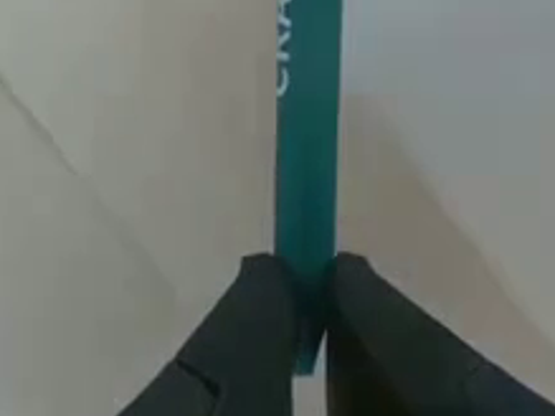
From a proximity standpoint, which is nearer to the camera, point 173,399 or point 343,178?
point 173,399

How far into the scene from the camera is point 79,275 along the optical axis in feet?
0.447

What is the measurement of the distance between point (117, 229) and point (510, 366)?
0.066m

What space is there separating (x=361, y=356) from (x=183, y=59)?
68 millimetres

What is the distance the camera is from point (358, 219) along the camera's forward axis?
0.132 metres

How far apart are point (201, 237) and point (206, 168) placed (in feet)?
0.037

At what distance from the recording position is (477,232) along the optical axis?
0.132m

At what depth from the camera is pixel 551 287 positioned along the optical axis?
0.434 feet

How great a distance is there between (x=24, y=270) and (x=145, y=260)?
0.83 inches

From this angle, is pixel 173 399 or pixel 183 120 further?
pixel 183 120

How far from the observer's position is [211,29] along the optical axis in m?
0.130

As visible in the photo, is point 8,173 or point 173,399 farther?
point 8,173

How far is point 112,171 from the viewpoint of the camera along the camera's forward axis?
0.134 metres

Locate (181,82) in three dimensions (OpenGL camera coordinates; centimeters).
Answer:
(-1.6, 2.0, -13.1)

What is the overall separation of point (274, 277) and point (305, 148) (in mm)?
17

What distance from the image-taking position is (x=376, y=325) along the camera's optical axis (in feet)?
0.279

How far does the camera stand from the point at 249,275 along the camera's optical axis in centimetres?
10.0

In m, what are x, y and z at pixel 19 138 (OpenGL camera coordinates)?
(-0.043, 0.012, -0.134)

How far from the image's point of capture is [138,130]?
0.133 metres

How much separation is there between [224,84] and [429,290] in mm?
46

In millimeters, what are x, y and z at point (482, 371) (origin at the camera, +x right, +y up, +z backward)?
(18, -14, -76)
